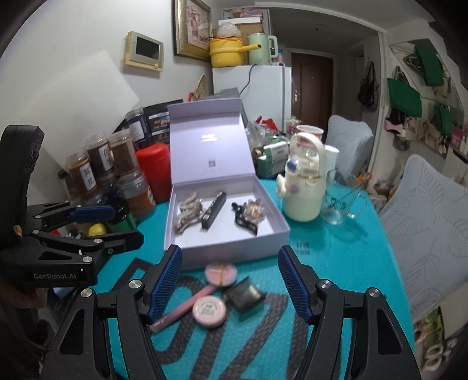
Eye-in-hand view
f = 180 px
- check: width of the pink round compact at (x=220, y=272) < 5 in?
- yes
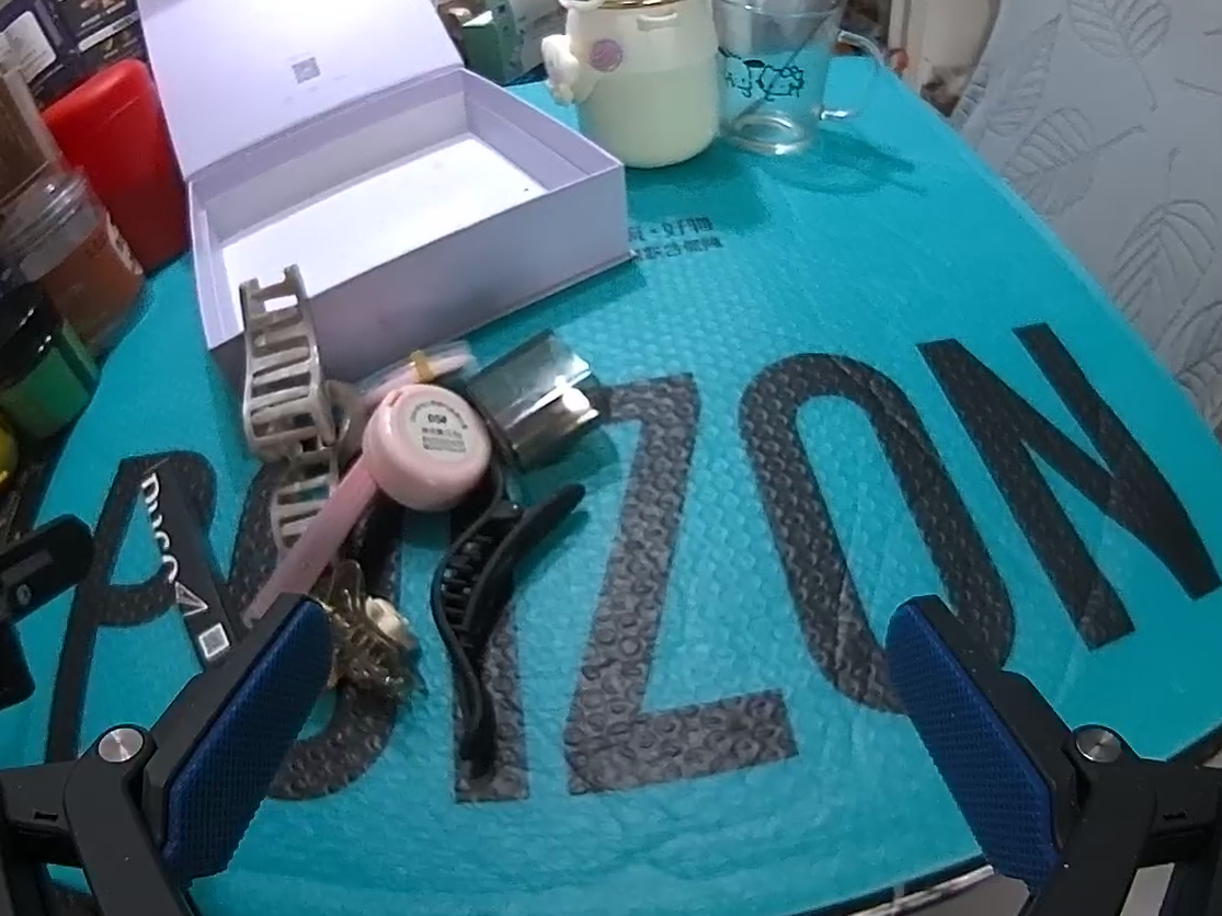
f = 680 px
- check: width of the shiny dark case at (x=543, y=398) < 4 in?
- yes
